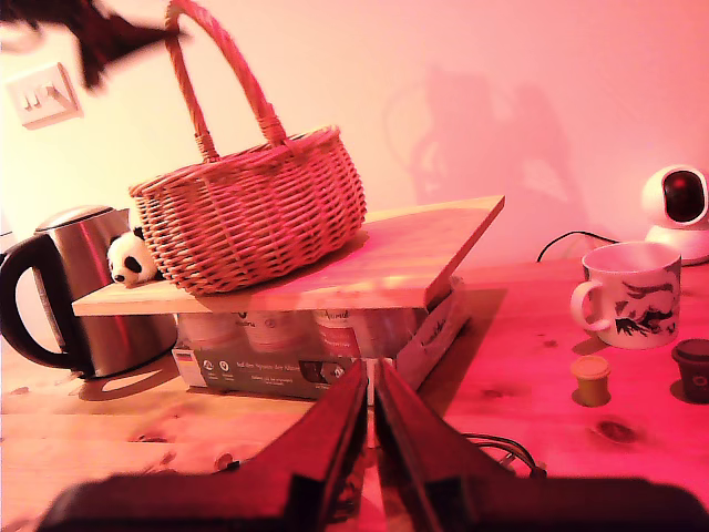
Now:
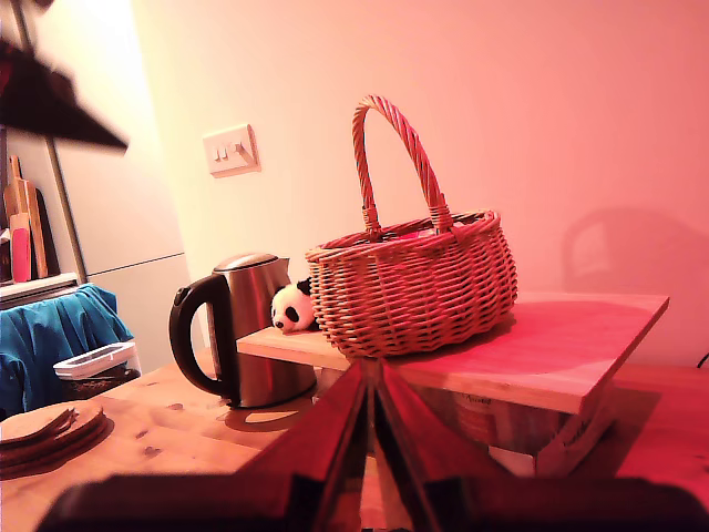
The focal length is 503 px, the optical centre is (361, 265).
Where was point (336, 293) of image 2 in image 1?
[168, 226]
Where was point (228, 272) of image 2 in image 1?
[53, 229]
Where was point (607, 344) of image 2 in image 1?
[449, 241]
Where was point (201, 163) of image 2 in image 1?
[8, 114]
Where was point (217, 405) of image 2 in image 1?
[67, 379]
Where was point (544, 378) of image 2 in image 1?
[391, 279]
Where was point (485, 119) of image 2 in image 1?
[321, 37]
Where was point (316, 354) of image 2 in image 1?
[162, 300]
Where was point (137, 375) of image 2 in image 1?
out of view
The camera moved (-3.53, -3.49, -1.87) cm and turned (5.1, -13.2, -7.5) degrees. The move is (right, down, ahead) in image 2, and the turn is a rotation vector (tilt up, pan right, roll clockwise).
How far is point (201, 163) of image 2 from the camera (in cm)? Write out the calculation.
Match in image 1: (8, 114)
Lens distortion: small
Corrected for the turn = (8, 114) rotated by (-5.1, 13.2, 7.5) degrees = (181, 144)
Disparity in x = 181 - 201 = -20 px
Pixels from centre = 181 - 361 = -180 px
Depth = (focal length × move right - pixels from centre × move ahead) / disparity = (503 × (-3.53) - (-180) × (-1.87)) / (-20) = (-1775.59 - 336.6) / (-20) = -2112.19 / (-20) = 105.6 cm
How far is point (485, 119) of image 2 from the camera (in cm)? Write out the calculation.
Match in image 1: (321, 37)
Lens distortion: small
Corrected for the turn = (321, 37) rotated by (-5.1, 13.2, 7.5) degrees = (463, 91)
Disparity in y = 91 - 119 = -28 px
Pixels from centre = 91 - 265 = -174 px
Depth = (focal length × move down - pixels from centre × move ahead) / disparity = (503 × (-3.49) - (-174) × (-1.87)) / (-28) = (-1755.47 - 325.38) / (-28) = -2080.85 / (-28) = 74.3 cm
